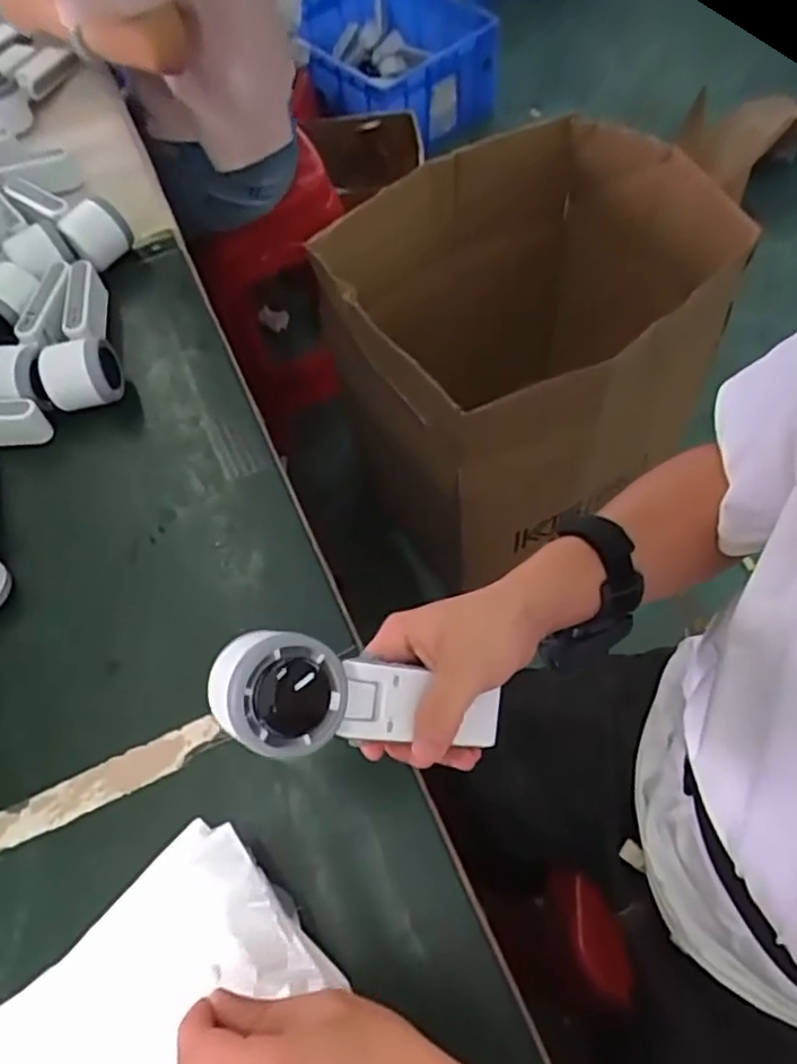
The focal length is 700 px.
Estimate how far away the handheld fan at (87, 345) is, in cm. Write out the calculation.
Edges: (72, 264), (99, 406)
Real size ≈ 13.6 cm
Size in pixels = √((99 − 72)² + (406 − 264)²) = 145 px
Distance from the camera = focal length × real size ÷ size in pixels = 700 × 13.6 ÷ 145 = 65.7 cm
